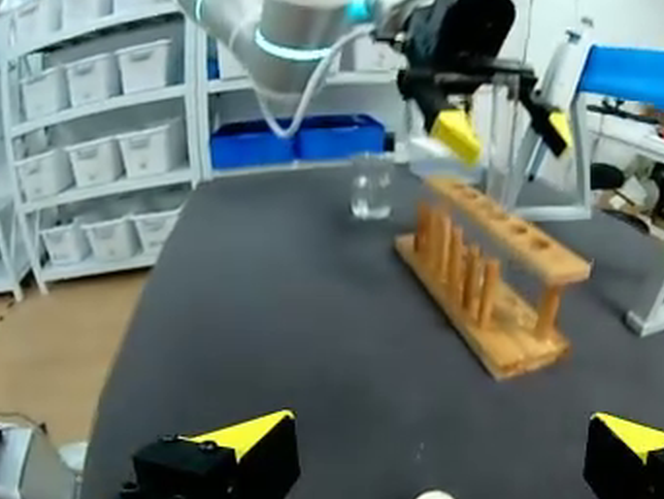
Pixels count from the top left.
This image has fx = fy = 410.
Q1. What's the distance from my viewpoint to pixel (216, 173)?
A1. About 1918 mm.

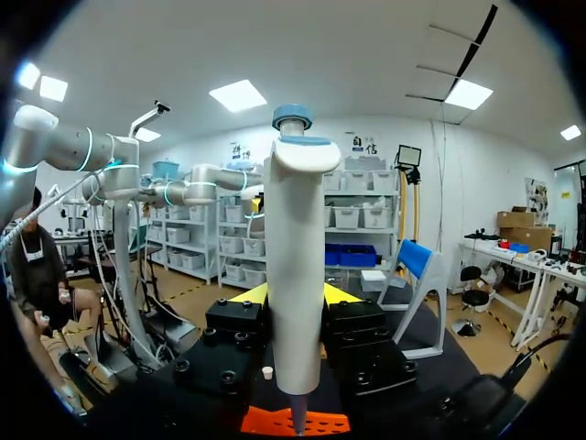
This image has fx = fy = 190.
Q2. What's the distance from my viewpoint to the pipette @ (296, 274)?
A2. About 74 mm.

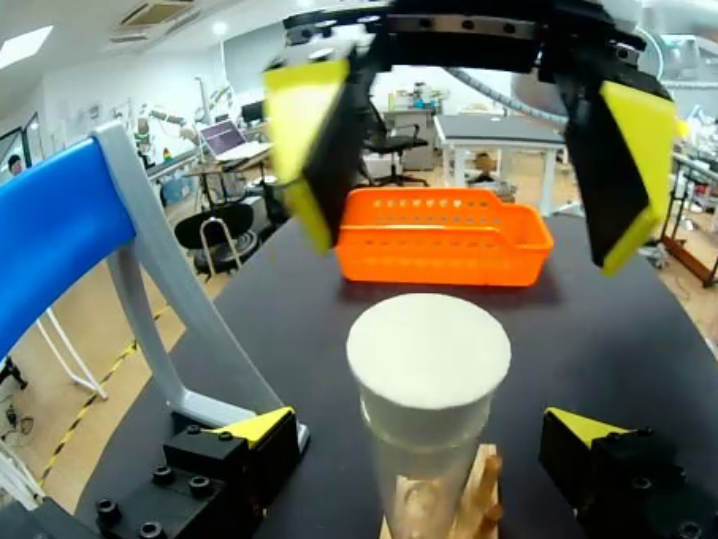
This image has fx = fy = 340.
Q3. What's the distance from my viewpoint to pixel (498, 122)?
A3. About 2002 mm.

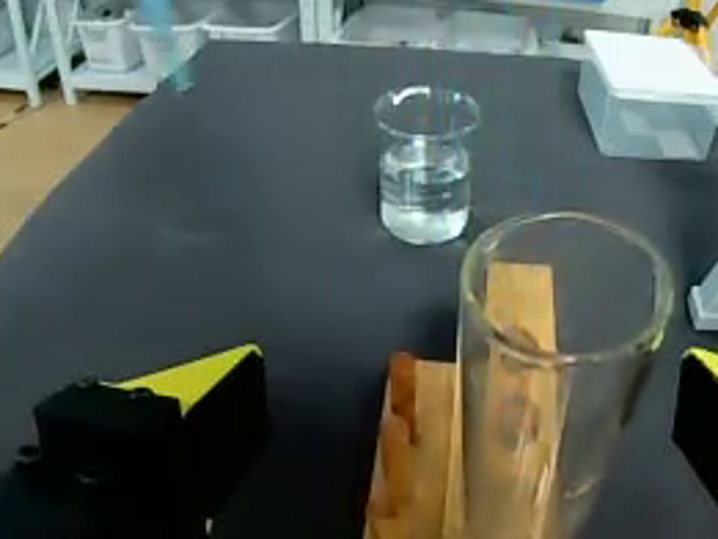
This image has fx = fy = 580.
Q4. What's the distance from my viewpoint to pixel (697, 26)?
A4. About 1336 mm.

